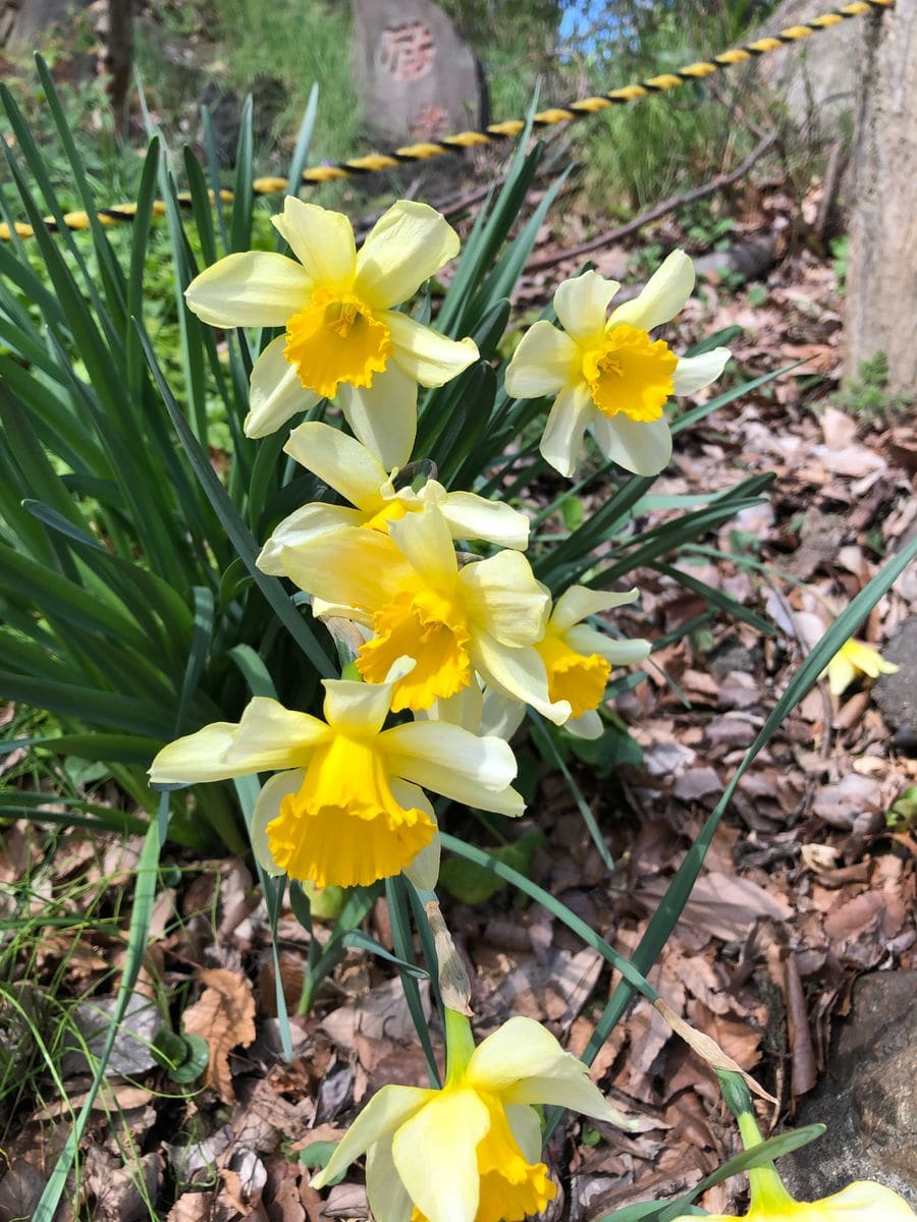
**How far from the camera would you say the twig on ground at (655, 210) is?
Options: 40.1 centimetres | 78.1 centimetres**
78.1 centimetres

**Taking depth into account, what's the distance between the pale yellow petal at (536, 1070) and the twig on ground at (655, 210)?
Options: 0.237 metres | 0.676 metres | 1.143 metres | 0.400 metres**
0.676 metres

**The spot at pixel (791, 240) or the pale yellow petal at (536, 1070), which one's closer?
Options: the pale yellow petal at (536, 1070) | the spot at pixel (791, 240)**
the pale yellow petal at (536, 1070)

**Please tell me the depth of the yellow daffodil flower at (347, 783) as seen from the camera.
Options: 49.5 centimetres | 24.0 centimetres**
24.0 centimetres

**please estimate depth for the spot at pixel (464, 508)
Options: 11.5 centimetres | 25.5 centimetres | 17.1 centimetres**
25.5 centimetres

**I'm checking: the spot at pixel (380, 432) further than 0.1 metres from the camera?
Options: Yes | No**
Yes

